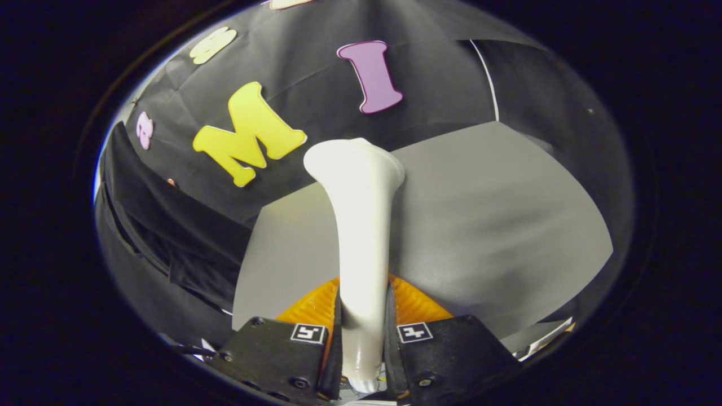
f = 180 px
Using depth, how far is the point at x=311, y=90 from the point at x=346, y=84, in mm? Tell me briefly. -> approx 104 millimeters
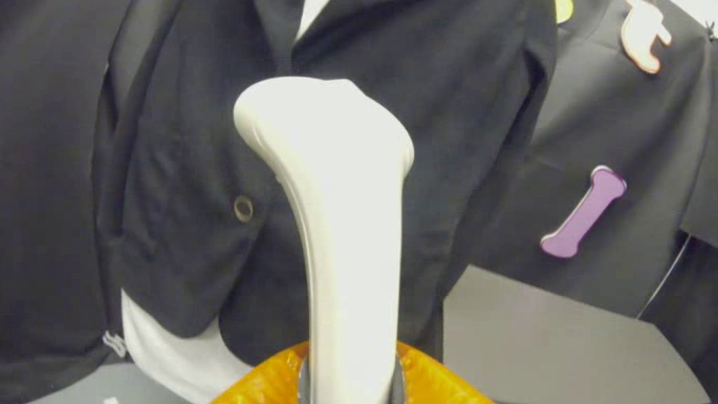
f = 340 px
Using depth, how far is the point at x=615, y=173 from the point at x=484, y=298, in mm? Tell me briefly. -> approx 597 millimeters
